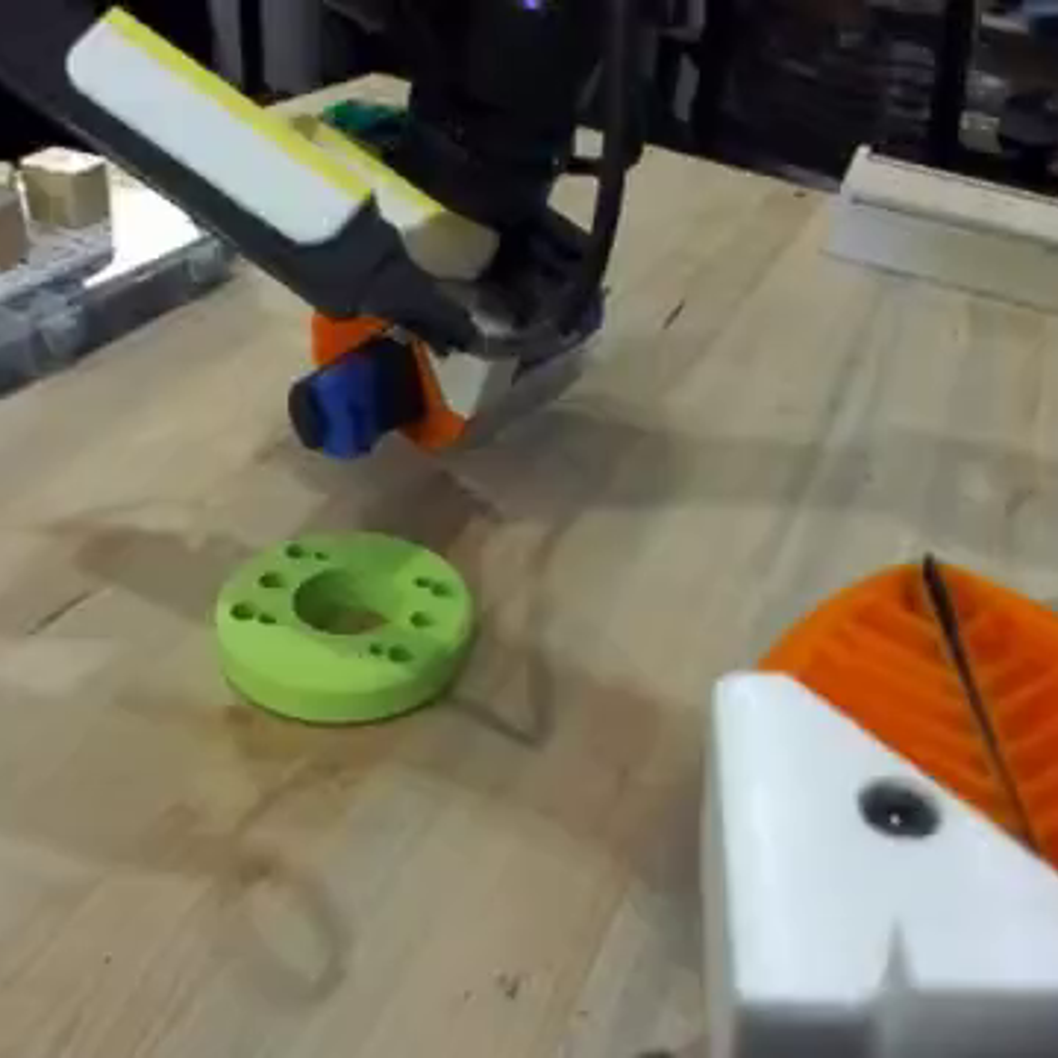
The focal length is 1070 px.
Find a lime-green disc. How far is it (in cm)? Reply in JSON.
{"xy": [345, 606], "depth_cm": 41.0}
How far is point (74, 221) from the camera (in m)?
0.563
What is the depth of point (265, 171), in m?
0.289
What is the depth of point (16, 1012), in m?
0.274
